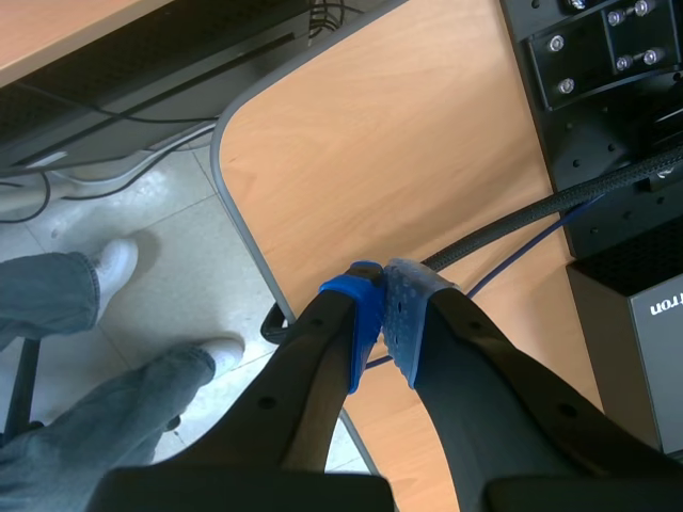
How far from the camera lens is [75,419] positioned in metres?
0.693

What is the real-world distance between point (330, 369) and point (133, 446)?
32.02 inches

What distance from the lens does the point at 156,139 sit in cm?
86.5

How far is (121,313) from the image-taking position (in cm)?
107.4

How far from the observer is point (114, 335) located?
3.581 ft

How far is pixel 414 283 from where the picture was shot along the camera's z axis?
113 millimetres

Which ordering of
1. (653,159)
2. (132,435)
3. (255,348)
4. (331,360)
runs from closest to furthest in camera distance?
(331,360) → (653,159) → (132,435) → (255,348)

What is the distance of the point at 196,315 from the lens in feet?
3.585

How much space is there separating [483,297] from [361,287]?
0.279 metres

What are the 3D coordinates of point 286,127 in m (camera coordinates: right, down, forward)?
(-0.043, -0.101, 0.307)

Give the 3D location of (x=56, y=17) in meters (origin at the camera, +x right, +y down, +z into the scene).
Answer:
(-0.197, -0.169, 0.284)

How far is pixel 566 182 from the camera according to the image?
33.2 cm

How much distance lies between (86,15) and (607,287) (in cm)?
41.9

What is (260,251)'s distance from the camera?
13.21 inches

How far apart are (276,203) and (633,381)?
31.4 centimetres

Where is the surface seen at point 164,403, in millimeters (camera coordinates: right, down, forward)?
(-362, 281, 838)

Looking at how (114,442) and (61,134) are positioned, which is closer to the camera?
(61,134)

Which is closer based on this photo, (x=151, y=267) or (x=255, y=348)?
(x=151, y=267)

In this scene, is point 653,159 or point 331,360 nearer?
point 331,360

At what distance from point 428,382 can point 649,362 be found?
28.9cm

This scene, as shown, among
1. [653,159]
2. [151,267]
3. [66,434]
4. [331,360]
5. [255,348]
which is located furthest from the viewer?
[255,348]

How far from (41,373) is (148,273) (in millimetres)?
428

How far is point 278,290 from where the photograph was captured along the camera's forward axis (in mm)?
349
